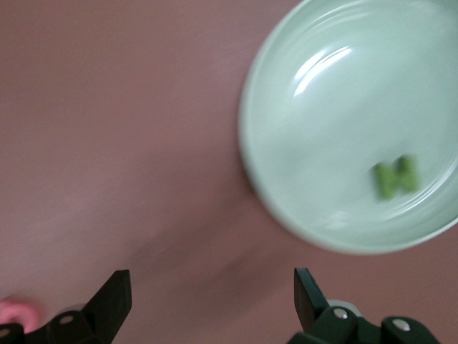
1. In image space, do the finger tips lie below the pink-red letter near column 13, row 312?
No.
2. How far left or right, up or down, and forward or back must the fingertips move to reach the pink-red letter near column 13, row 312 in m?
Left: 0.181 m; down: 0.072 m; forward: 0.073 m.
